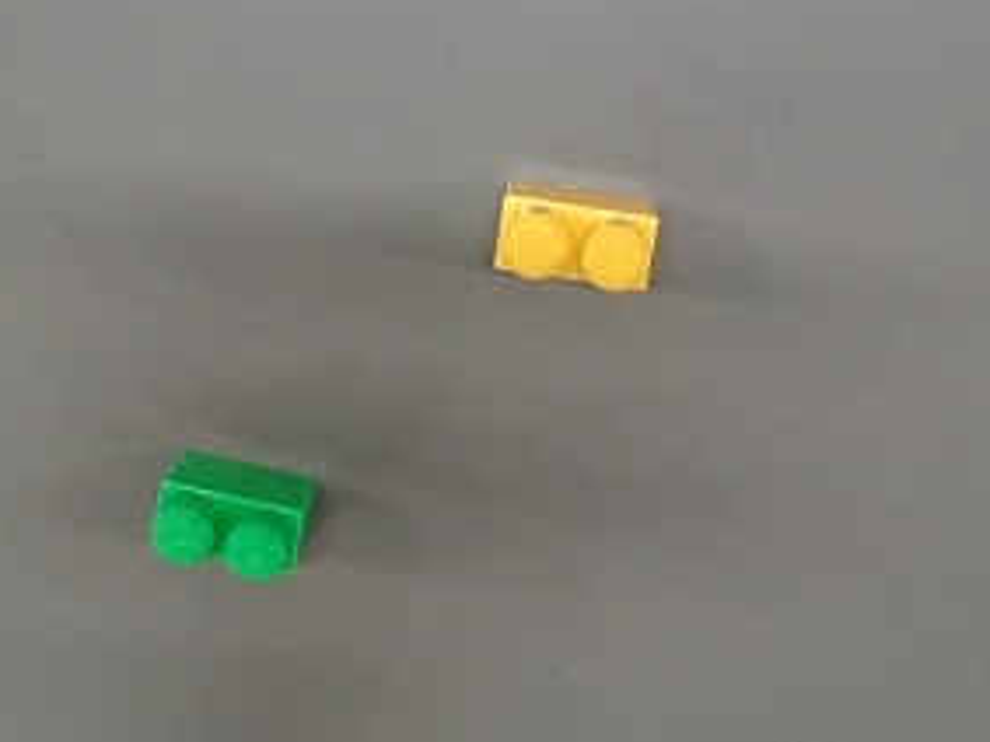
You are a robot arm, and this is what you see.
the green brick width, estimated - 4.4 centimeters
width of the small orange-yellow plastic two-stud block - 3.4 centimeters
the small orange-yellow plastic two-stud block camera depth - 54.3 centimeters
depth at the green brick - 58.5 centimeters
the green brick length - 6.3 centimeters
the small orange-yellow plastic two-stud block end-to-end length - 6.0 centimeters
